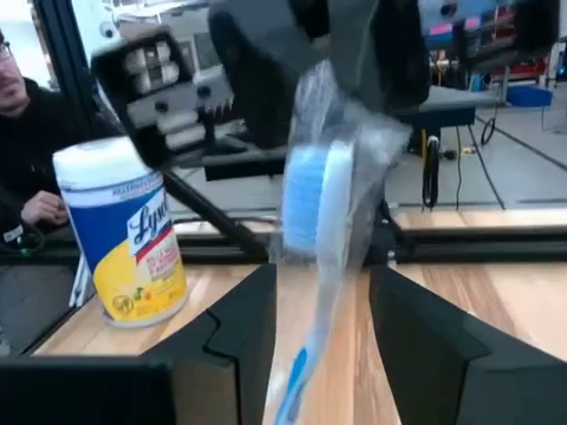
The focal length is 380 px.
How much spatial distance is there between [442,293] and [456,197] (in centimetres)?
272.6

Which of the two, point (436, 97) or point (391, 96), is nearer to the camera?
point (391, 96)

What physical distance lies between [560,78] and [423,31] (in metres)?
6.294

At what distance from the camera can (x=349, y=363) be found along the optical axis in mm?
374

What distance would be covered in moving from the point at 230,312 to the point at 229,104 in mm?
120

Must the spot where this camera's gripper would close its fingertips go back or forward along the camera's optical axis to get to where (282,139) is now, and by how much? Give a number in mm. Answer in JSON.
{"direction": "forward", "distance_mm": 52}

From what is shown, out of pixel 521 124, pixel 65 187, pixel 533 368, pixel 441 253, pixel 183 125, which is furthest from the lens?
pixel 521 124

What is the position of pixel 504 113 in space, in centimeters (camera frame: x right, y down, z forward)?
(311.9, -138.8, 533.7)

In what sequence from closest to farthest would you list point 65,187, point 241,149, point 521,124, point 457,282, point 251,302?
point 251,302 → point 65,187 → point 457,282 → point 241,149 → point 521,124

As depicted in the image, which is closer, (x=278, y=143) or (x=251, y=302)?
(x=251, y=302)

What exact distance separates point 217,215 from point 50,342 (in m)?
0.257

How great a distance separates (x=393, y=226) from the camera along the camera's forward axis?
1.837 ft

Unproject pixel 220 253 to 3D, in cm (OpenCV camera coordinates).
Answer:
(-9.6, 6.2, 58.4)

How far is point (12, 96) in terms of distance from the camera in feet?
3.382

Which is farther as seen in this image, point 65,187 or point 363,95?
point 65,187

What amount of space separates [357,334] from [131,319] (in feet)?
0.857

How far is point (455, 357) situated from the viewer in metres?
0.060

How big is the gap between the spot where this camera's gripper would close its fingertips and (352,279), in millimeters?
414

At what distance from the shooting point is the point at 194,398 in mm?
41

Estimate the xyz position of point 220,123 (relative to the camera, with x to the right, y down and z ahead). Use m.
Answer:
(-0.030, -0.042, 0.180)

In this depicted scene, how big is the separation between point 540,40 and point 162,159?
172 mm

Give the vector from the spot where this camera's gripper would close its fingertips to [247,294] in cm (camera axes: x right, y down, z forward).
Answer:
(-1.9, -0.1, -2.5)

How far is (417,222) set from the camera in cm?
62.8

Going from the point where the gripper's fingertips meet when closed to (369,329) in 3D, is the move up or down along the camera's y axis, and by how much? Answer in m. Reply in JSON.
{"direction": "down", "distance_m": 0.109}

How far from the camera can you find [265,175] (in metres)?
0.946

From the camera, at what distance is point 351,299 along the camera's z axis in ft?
1.537

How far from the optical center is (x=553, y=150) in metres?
3.726
